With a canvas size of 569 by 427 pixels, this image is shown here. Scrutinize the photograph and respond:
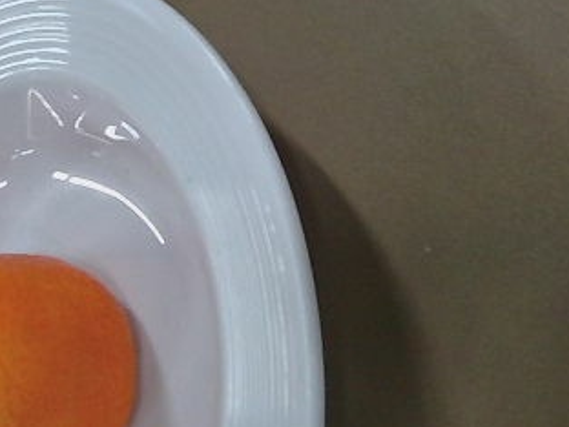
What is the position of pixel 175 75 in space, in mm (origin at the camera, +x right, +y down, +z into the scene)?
(-26, -33, 197)

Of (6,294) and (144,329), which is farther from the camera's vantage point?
(144,329)

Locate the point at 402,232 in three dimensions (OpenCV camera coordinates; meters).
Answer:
(0.027, 0.004, 0.200)

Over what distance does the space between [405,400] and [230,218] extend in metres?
0.06

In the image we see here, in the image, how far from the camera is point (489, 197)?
0.617ft

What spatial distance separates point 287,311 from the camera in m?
0.17

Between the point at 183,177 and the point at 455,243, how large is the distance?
0.06 meters

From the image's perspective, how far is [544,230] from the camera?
0.18 m

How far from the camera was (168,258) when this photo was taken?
23.2cm

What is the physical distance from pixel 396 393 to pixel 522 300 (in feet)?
0.12

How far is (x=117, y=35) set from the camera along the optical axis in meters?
0.21

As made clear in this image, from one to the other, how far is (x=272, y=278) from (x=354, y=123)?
53mm

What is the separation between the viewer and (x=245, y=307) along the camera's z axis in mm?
180

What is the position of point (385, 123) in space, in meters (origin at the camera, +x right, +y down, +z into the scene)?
(0.024, -0.022, 0.204)

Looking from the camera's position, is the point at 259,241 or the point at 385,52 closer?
the point at 259,241

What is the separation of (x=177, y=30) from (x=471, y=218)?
0.08 m

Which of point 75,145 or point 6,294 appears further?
point 75,145

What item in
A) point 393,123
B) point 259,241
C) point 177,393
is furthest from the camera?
point 177,393

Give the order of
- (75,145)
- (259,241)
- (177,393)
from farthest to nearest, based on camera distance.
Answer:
(75,145)
(177,393)
(259,241)

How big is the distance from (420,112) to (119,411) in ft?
0.36

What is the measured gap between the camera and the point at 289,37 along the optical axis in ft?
0.73

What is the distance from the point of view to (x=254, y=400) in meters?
0.18

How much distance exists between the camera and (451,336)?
0.628ft
